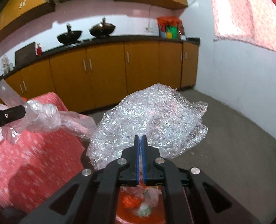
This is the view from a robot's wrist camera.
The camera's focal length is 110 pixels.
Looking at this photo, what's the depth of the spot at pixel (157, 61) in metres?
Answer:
1.22
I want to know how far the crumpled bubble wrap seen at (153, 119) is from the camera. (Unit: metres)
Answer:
0.14
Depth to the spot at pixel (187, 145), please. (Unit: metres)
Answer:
0.13
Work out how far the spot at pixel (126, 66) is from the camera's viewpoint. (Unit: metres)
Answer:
1.11
